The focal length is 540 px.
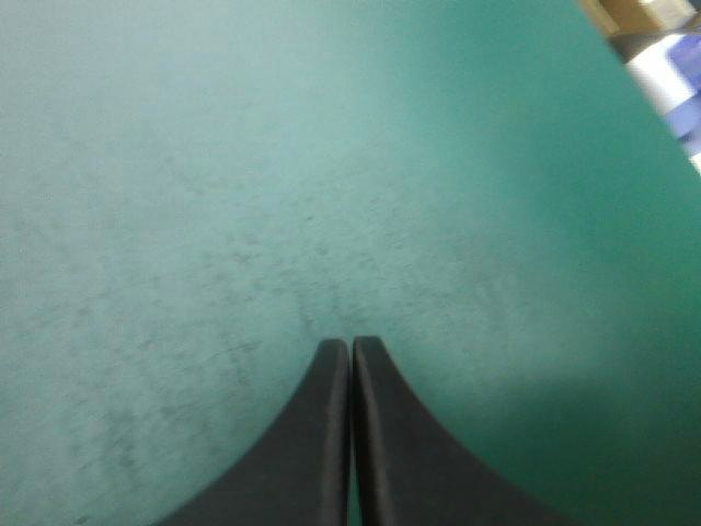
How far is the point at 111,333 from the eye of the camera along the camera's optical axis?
28.4 cm

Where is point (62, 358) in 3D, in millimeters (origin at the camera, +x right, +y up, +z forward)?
(-139, -60, 268)

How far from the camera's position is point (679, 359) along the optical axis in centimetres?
49.3

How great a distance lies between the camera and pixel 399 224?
0.42 meters

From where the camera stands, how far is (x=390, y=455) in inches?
2.89

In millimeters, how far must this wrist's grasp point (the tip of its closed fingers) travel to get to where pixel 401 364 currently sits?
242

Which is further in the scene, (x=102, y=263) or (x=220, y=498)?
(x=102, y=263)

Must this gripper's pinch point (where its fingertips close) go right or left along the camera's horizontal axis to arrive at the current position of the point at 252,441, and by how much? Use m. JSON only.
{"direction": "left", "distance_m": 0.051}

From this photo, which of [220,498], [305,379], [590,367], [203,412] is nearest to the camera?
[220,498]

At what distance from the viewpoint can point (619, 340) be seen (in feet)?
1.54

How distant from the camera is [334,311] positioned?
0.35m

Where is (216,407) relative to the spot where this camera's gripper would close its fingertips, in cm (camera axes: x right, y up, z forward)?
(-7.1, -5.9, 16.9)

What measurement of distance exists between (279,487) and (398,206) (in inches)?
14.65

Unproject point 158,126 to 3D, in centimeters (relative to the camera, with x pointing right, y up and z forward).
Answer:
(-12.6, 7.4, 36.6)

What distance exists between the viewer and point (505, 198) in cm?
49.9

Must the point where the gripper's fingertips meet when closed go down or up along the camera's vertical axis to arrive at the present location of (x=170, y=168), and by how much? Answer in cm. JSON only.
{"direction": "up", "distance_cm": 7.6}

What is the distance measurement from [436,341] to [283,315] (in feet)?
0.37

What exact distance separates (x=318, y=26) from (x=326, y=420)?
478mm

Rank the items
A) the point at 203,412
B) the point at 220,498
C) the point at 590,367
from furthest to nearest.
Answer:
the point at 590,367 > the point at 203,412 > the point at 220,498

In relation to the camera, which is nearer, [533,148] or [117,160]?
[117,160]

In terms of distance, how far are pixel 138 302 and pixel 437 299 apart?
8.15 inches

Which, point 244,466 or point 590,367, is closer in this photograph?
point 244,466

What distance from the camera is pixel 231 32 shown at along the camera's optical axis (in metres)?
0.45

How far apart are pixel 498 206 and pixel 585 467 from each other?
219mm

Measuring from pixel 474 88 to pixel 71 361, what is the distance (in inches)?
18.25

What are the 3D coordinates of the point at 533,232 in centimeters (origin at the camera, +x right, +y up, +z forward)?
(17.0, 0.3, 49.3)

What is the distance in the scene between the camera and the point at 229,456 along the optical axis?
27.9 cm
